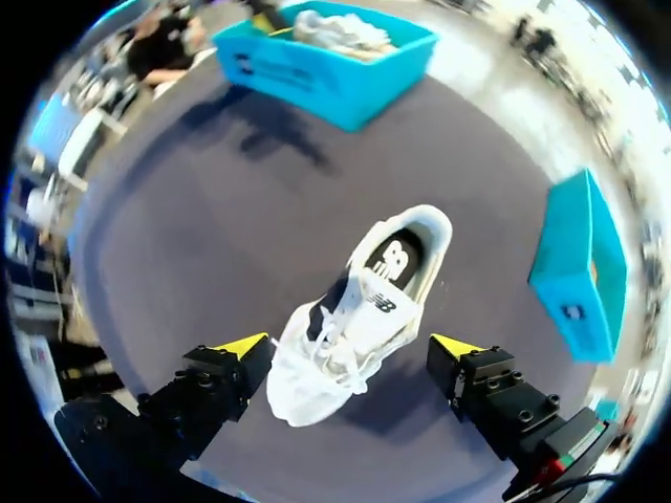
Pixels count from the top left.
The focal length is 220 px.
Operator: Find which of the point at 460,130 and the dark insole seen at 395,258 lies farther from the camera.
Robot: That would be the point at 460,130.
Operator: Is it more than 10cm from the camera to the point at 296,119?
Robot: Yes.
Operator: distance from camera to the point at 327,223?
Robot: Roughly 29.1cm from the viewpoint.
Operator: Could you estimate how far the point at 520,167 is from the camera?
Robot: About 36.3cm.
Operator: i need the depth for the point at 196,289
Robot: I'd estimate 25.6cm.
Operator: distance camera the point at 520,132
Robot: I'd say 39.7cm.
